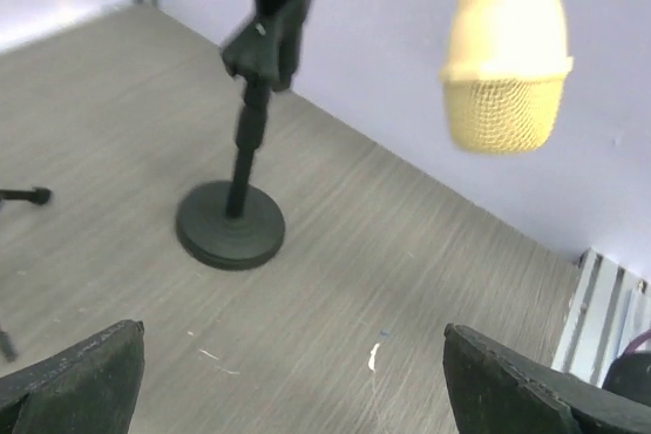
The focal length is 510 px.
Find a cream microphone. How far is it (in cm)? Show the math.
Pixel: (507, 69)
Edges: (442, 71), (569, 71)
Size in the image = 569 − 442 = 127 px
True size ≈ 4.7 cm
Depth = focal length × true size / size in the image = 510 × 4.7 / 127 = 18.9 cm
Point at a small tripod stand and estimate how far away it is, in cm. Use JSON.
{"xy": [230, 217], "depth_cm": 49.9}
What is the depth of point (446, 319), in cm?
51.3
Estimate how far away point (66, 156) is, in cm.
51.8
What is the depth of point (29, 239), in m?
0.450
